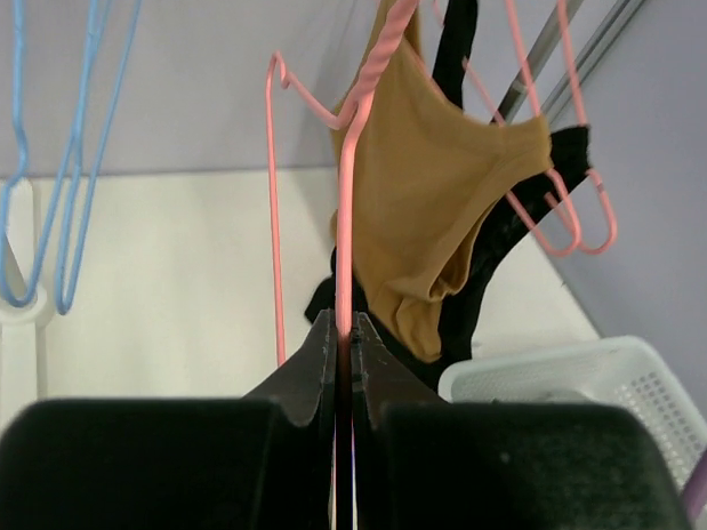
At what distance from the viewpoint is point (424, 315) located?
0.56 meters

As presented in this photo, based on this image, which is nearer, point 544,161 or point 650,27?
point 544,161

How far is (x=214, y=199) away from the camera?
2.194 ft

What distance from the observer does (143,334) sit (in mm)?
520

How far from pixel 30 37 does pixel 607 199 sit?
0.85 metres

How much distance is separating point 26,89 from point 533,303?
0.76 meters

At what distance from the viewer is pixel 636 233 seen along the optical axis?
2.422ft

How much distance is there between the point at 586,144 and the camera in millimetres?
345

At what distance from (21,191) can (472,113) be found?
0.70 m

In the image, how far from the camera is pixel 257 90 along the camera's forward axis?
60.9cm

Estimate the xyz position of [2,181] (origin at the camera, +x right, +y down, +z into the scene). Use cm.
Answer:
(-46.4, -11.1, 58.5)

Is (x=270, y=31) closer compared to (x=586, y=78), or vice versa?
(x=270, y=31)

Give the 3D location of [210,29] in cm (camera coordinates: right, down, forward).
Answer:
(-16.7, -27.6, 51.8)

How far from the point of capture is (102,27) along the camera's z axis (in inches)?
18.67

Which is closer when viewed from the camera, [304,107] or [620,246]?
[304,107]

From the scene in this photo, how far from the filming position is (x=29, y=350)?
1.496 feet

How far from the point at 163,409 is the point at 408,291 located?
48.1 cm
